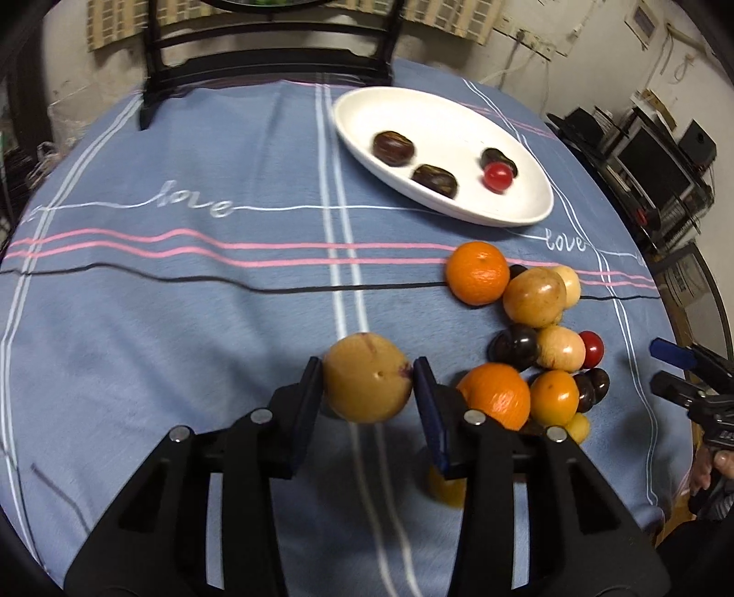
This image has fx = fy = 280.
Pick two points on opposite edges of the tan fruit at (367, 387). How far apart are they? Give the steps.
Actual size ≈ 4.0 cm
Endpoints: (365, 332), (369, 424)
Size in the image = sqrt((369 - 365)^2 + (424 - 332)^2) = 92 px
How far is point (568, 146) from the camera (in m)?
0.906
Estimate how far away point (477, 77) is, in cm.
84.4
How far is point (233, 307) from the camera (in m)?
0.152
